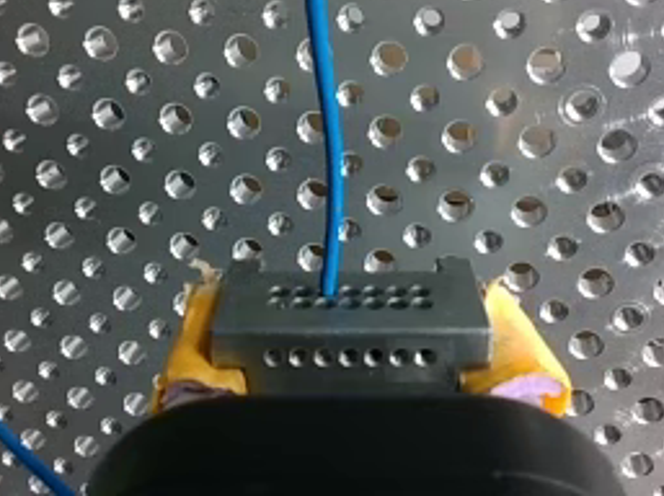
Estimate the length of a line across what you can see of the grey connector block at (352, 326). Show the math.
True span ≈ 4.2 cm
Endpoints: (213, 326), (487, 326)
Span in the image = 487 - 213 = 274 px
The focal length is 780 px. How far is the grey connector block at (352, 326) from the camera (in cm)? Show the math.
Distance from the camera = focal length × true span / span in the image = 780 × 4.2 / 274 = 12.0 cm
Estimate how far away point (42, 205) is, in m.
0.240
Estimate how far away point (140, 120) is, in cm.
22.4
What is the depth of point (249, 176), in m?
0.227
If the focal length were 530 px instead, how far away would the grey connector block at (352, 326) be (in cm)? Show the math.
Distance from the camera = focal length × true span / span in the image = 530 × 4.2 / 274 = 8.1 cm
